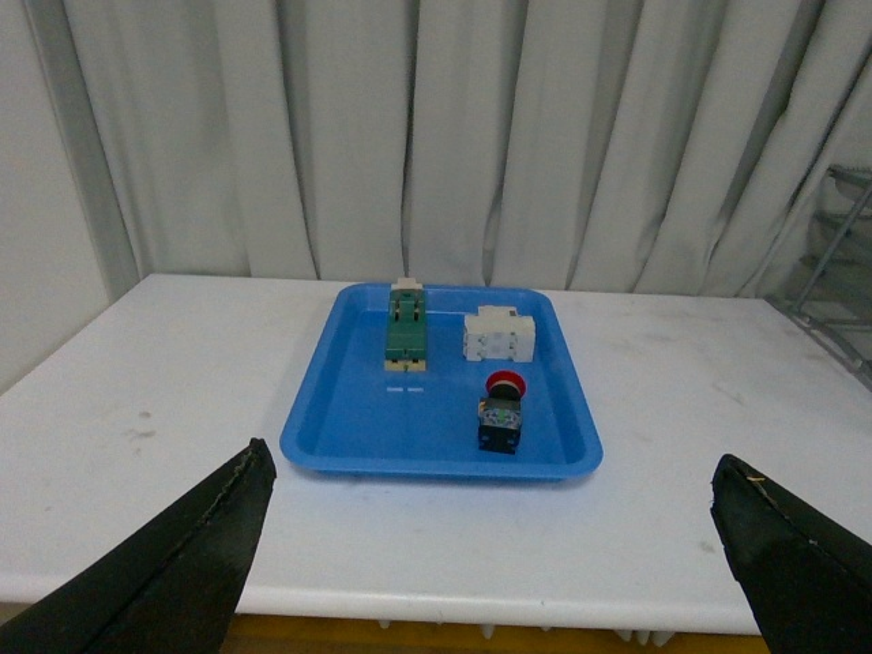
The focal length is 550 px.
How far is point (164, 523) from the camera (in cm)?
7.5
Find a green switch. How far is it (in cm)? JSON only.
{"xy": [406, 327], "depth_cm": 59.6}
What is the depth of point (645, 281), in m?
0.75
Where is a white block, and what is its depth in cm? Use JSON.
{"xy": [497, 334], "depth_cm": 58.7}
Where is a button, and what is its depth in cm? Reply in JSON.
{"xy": [502, 409], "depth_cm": 47.7}
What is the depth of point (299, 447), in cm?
44.0
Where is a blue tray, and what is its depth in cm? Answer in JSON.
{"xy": [341, 429], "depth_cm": 50.0}
